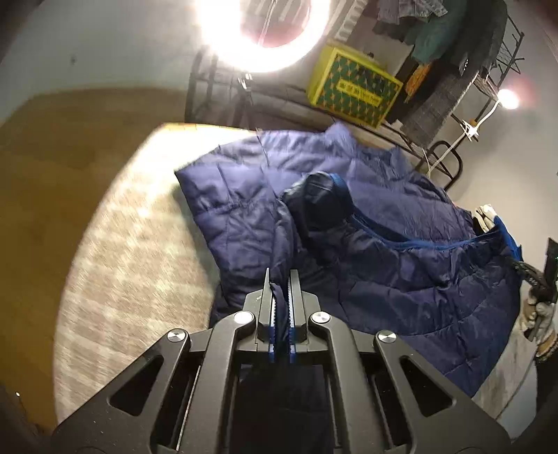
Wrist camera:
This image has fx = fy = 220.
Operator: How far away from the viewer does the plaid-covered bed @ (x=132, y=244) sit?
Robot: Somewhere near 18.2 centimetres.
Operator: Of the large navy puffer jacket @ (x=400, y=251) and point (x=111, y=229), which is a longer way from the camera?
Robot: That's the large navy puffer jacket @ (x=400, y=251).
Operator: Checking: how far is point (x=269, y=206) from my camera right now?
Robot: Depth: 21.1 centimetres.
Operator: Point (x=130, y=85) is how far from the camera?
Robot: 99.4 centimetres.
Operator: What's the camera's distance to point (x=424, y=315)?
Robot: Estimated at 18.5 centimetres.
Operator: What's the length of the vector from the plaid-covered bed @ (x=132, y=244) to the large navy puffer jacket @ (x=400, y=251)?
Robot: Around 29.3 centimetres.
